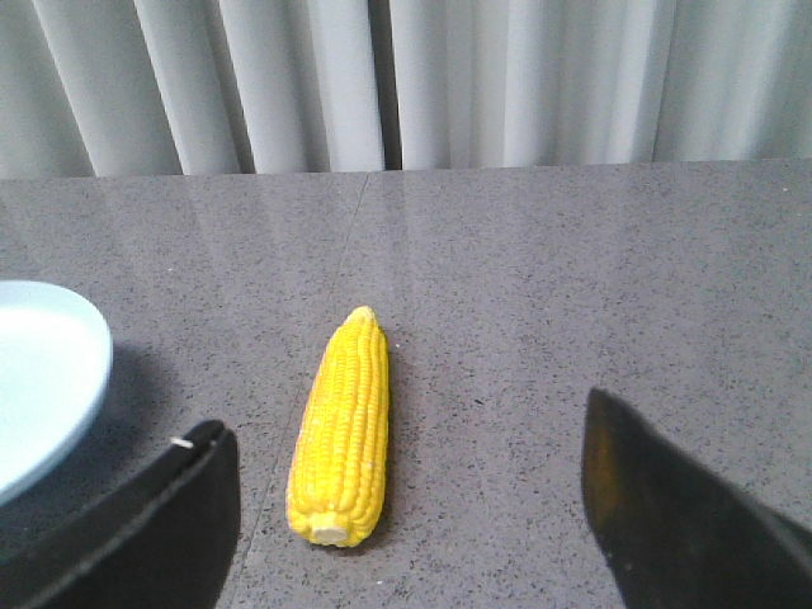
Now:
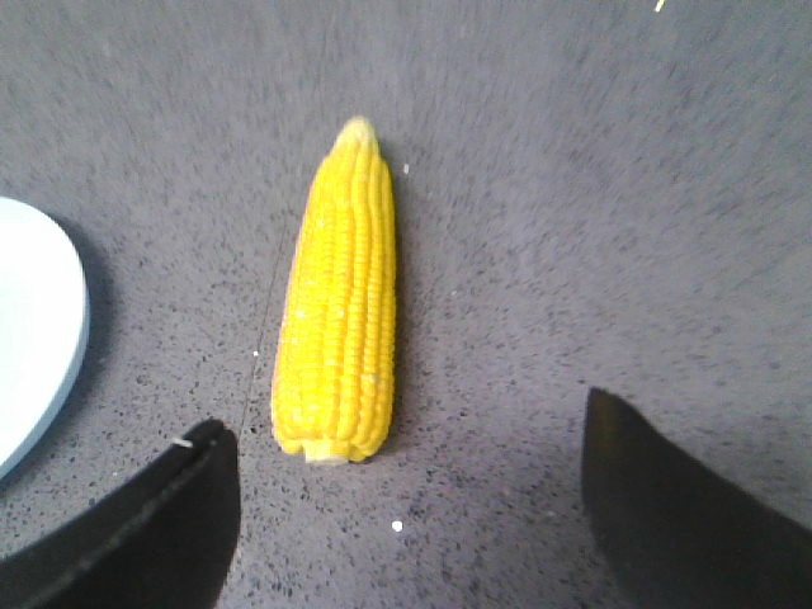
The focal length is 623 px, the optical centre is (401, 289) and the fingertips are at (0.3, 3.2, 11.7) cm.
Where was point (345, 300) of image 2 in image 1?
[351, 411]
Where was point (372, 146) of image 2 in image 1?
[373, 321]
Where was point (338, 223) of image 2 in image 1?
[347, 363]
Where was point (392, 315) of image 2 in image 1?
[386, 431]
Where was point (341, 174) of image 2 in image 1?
[351, 334]
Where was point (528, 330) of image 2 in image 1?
[493, 455]
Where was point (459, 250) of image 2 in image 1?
[438, 400]
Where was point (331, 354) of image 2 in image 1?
[339, 445]
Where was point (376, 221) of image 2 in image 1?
[375, 365]
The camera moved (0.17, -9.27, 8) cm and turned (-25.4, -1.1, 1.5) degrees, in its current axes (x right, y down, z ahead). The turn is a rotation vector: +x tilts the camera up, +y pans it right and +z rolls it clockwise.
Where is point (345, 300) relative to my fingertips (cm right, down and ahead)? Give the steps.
Same point in image 1: (351, 411)
Lens distortion: small
Corrected for the turn = (351, 411) rotated by (25.4, 1.1, -1.5) degrees = (362, 131)
Shift in y = 131 − 300 = -169 px
Pixels from centre = 131 − 289 = -158 px
Depth = (focal length × move down − pixels from centre × move ahead) / shift = (623 × (-9.27) − (-158) × 8) / (-169) = (-5775.21 − (-1264)) / (-169) = -4511.21 / (-169) = 26.7 cm
Right of the camera = (x − centre x) × depth / focal length = (345 − 401) × 26.7 / 623 = -2.4 cm
Down from the camera = (y − centre y) × depth / focal length = (300 − 289) × 26.7 / 623 = 0.5 cm
Offset = (right, down, depth) − fingertips = (-2.4, 0.5, 26.7) − (0.3, 3.2, 11.7) = (-2.7, -2.7, 15.0) cm
If I closed now, would that point be between the fingertips? no
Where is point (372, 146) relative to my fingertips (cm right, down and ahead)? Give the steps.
Same point in image 1: (373, 321)
Lens distortion: small
Corrected for the turn = (373, 321) rotated by (25.4, 1.1, -1.5) degrees = (380, 32)
Shift in y = 32 − 146 = -114 px
Pixels from centre = 32 − 289 = -257 px
Depth = (focal length × move down − pixels from centre × move ahead) / shift = (623 × (-9.27) − (-257) × 8) / (-114) = (-5775.21 − (-2056)) / (-114) = -3719.21 / (-114) = 32.6 cm
Right of the camera = (x − centre x) × depth / focal length = (372 − 401) × 32.6 / 623 = -1.5 cm
Down from the camera = (y − centre y) × depth / focal length = (146 − 289) × 32.6 / 623 = -7.5 cm
Offset = (right, down, depth) − fingertips = (-1.5, -7.5, 32.6) − (0.3, 3.2, 11.7) = (-1.8, -10.7, 20.9) cm
If I closed now, would that point be between the fingertips? no
